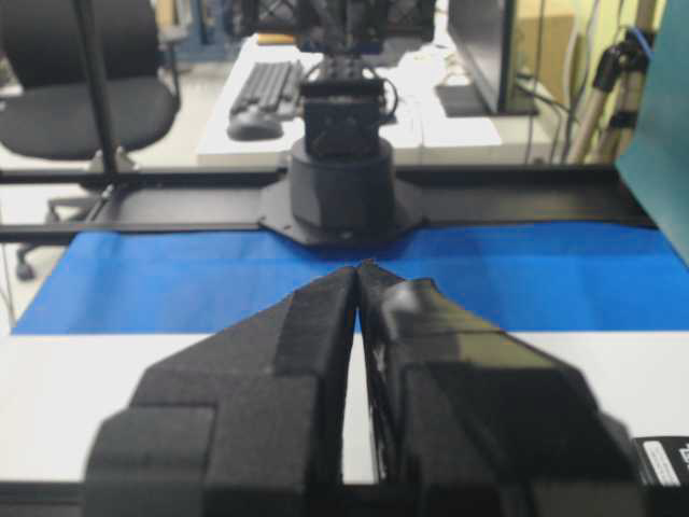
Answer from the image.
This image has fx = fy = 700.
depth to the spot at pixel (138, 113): 2.105 m
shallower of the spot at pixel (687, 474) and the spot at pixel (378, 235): the spot at pixel (687, 474)
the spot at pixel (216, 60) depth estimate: 4.158 m
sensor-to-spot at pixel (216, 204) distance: 0.882 m
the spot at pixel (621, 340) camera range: 0.495 m
